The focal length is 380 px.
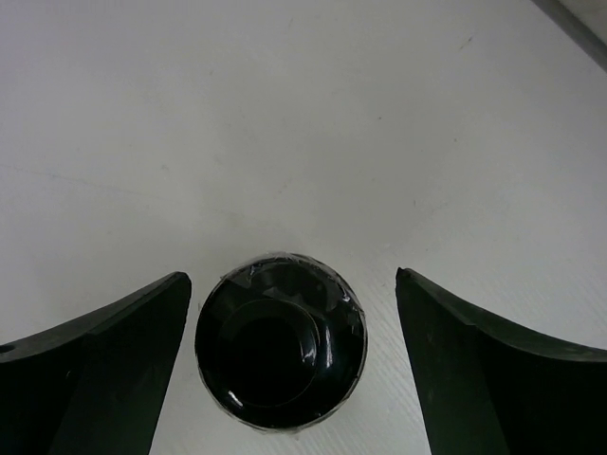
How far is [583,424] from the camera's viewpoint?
54mm

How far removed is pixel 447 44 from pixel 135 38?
0.232 metres

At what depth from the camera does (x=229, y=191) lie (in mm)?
248

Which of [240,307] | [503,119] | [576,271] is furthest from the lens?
[503,119]

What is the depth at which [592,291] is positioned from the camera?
234 millimetres

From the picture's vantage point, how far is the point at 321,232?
0.791 ft

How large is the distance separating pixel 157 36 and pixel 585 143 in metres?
0.317

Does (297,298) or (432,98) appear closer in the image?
(297,298)

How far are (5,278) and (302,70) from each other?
0.239 m

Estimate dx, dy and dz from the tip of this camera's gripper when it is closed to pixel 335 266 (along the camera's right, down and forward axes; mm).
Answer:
(24, 4, 87)

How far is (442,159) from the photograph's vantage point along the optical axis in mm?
254

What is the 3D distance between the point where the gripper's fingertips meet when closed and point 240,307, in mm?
38

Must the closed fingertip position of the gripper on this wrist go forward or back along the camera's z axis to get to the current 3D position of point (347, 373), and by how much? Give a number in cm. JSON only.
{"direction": "back", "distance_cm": 3.3}

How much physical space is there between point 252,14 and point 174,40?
6.1 centimetres

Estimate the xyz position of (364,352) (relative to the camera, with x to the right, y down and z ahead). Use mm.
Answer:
(20, 41, 125)

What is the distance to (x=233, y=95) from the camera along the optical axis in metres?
0.264

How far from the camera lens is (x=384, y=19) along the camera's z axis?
28.1cm

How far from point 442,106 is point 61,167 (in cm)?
26.6

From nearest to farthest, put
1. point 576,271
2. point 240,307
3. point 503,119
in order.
point 240,307, point 576,271, point 503,119

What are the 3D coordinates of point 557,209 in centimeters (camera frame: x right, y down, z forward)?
(16.7, -1.3, 24.6)

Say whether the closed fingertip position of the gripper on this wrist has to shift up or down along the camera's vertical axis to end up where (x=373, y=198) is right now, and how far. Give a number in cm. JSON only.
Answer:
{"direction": "up", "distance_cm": 4.0}

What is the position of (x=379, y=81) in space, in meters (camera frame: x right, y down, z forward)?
(0.053, -0.106, 0.268)

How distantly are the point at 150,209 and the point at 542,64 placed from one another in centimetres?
29.7

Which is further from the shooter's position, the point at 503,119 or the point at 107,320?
the point at 503,119

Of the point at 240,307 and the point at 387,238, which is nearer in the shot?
the point at 240,307

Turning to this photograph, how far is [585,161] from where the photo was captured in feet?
0.834

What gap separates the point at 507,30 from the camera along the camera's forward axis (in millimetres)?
279
